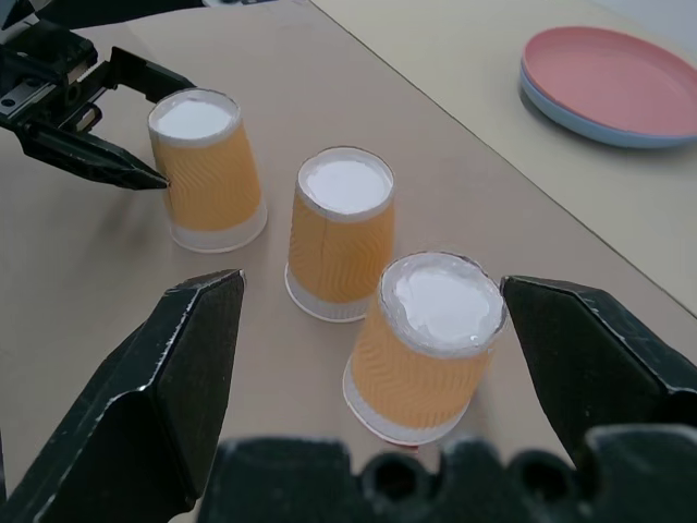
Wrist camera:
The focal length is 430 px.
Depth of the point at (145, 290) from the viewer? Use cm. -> 27.5 cm
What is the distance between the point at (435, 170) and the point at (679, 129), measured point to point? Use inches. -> 9.9 in
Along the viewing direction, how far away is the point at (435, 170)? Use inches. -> 14.8 in
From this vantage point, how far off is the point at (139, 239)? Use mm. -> 300 mm
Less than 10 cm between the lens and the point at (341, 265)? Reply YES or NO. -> NO
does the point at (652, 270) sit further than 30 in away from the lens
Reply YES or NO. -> NO
